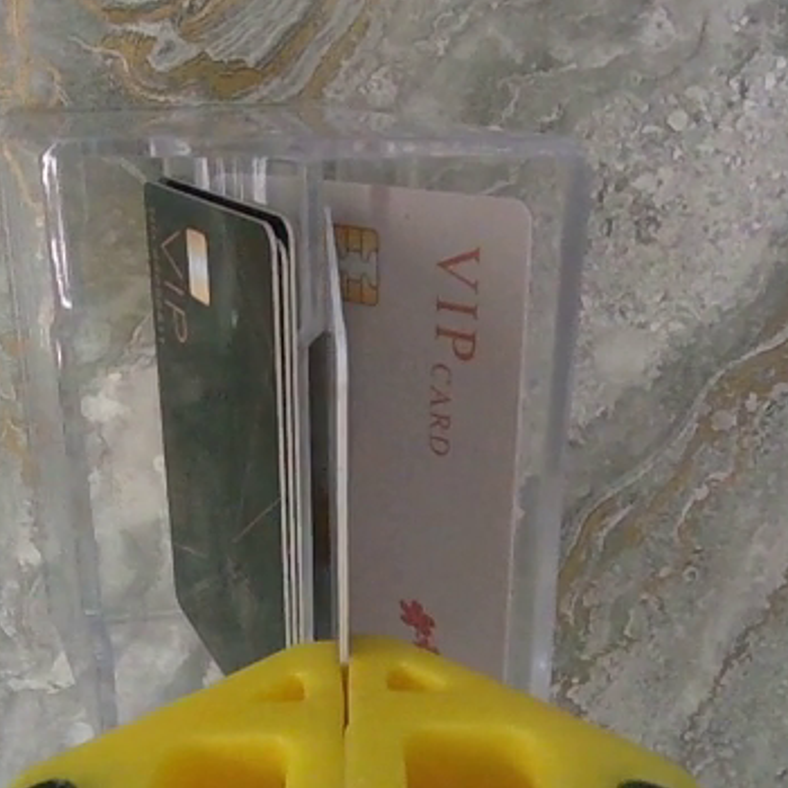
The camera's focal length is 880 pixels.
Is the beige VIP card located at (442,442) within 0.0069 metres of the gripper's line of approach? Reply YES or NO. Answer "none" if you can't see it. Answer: NO
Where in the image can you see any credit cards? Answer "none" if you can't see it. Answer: (228,442)
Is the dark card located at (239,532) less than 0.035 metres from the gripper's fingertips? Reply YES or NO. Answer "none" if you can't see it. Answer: NO
